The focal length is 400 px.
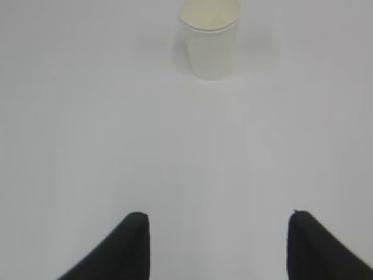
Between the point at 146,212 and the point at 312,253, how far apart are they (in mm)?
295

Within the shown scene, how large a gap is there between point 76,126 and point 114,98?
56 millimetres

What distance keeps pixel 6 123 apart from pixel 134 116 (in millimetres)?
141

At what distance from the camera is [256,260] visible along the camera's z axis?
0.348m

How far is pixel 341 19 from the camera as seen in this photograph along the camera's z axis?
54.4cm

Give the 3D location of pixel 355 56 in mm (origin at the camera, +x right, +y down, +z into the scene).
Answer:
(215, -107, 499)

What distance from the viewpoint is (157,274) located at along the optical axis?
1.135 feet

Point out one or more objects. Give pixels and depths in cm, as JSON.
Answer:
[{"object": "paper cup", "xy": [212, 34], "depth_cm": 42.7}]

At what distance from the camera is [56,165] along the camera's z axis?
42.4 cm

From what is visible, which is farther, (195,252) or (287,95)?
(287,95)

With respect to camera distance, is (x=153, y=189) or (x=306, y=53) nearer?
(x=153, y=189)

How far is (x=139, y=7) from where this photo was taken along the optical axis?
0.588 metres

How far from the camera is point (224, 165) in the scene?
41.2 cm

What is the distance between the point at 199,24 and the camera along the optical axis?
46.0 cm

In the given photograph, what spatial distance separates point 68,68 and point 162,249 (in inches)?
10.81

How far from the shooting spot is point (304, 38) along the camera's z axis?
526 millimetres

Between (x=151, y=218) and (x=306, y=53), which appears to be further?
(x=306, y=53)

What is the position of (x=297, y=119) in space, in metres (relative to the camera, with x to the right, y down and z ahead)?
(0.125, -0.024, 0.444)
